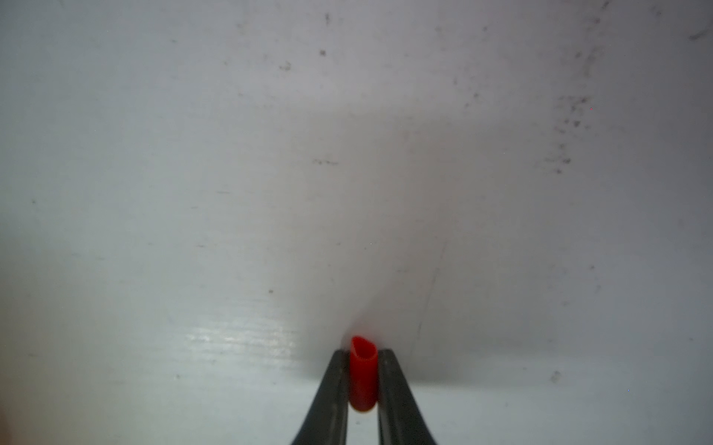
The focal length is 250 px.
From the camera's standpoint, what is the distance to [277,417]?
99mm

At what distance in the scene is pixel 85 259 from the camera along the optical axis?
0.282ft

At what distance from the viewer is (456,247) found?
0.290ft

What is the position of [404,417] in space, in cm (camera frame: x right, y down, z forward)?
(1.2, 4.6, 6.3)

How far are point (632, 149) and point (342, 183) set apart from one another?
0.097 m

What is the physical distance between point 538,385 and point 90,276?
6.68 inches

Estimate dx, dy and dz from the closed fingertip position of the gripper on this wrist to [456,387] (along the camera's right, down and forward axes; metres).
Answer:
(0.038, 0.010, 0.003)

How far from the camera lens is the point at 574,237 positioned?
0.288 ft

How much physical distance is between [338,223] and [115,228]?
7.5 centimetres

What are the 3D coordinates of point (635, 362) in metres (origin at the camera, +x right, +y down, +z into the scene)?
(0.107, 0.051, 0.096)

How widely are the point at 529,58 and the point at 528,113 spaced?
15 millimetres

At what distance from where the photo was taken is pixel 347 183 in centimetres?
8.4

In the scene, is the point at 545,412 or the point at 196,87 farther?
the point at 545,412

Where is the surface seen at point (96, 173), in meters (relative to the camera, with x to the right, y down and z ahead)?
(-0.085, -0.014, 0.081)

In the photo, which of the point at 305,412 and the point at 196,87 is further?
the point at 305,412

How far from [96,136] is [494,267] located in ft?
0.455

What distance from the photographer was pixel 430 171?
0.084m

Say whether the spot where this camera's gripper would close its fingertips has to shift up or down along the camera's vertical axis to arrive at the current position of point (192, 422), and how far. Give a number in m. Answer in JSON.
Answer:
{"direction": "down", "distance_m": 0.024}

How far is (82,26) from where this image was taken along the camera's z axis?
0.074 metres

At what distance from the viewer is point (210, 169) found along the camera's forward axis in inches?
3.22

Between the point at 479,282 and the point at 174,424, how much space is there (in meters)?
0.129

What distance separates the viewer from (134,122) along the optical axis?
7.9 cm

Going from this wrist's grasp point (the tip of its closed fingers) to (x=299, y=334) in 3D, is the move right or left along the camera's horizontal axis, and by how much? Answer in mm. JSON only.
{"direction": "left", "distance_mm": 22}

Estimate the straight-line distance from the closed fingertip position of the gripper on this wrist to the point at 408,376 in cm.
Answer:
2.0
